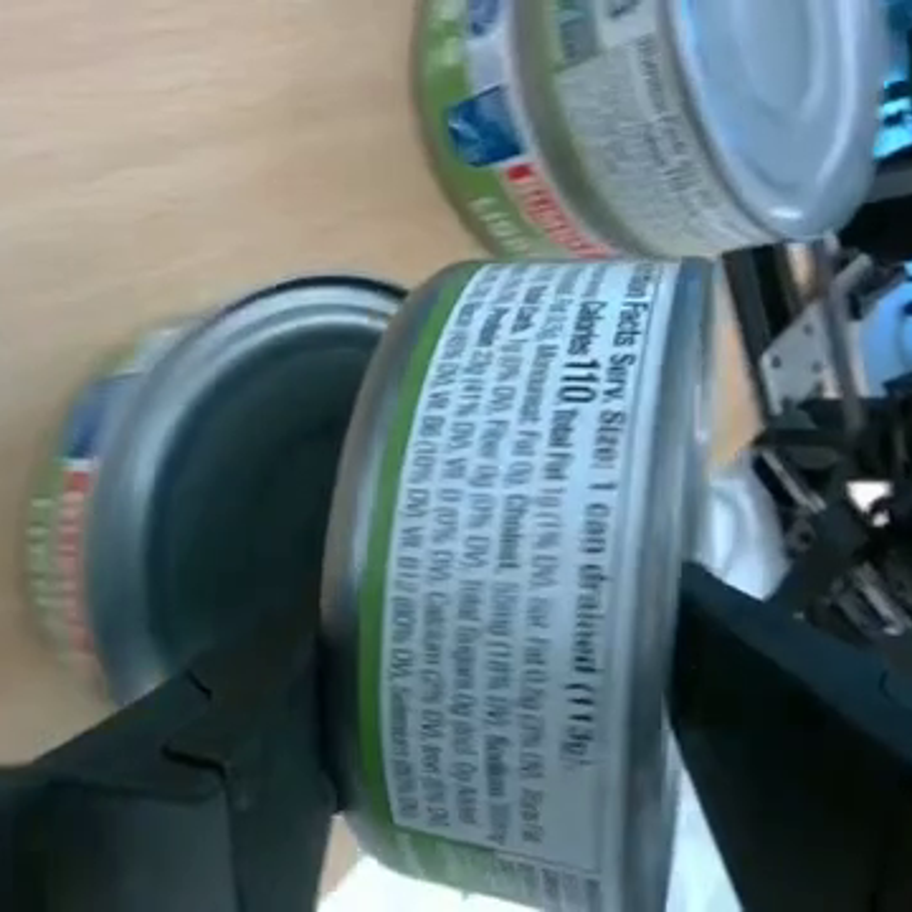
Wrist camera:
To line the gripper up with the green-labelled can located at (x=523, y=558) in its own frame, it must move 1.8 cm up.
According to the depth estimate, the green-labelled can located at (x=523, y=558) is 8.4 cm from the camera.
